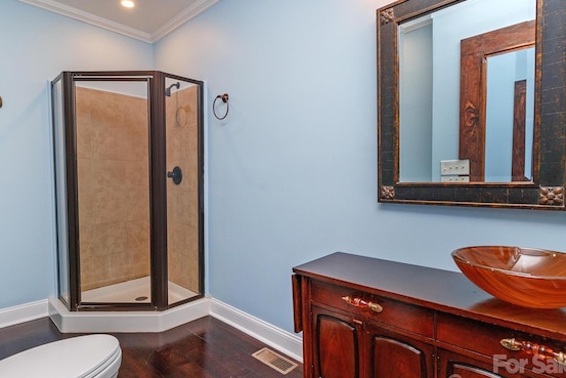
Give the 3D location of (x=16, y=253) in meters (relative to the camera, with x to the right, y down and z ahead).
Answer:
(-2.19, 0.53, 2.58)

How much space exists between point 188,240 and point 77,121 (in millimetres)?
1333

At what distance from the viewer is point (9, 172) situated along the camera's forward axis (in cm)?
253

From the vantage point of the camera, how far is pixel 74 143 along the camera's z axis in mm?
2580

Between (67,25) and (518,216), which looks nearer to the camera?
(518,216)

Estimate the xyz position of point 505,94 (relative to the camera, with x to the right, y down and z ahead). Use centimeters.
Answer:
(90, -38, 137)

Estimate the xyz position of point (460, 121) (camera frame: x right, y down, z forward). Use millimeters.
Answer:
(793, -302, 1498)

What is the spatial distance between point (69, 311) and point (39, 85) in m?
1.88

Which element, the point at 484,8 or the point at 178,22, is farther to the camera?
the point at 178,22

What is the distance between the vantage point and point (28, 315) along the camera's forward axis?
2.58 meters

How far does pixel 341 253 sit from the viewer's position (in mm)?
1852

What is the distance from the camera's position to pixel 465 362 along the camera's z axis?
1.10m

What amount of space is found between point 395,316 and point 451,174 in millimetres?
686

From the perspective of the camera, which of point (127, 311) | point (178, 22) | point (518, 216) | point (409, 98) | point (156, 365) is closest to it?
point (518, 216)

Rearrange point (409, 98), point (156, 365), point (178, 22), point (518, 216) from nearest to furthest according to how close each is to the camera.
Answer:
point (518, 216)
point (409, 98)
point (156, 365)
point (178, 22)

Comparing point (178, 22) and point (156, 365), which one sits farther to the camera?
point (178, 22)

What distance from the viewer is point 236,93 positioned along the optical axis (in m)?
2.51

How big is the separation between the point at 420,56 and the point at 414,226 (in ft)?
2.69

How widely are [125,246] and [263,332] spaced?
1.57m

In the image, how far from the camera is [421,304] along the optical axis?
1160 mm

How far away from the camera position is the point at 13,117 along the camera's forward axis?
2.54 m

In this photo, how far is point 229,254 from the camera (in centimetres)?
263

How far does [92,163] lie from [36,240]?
0.80 metres
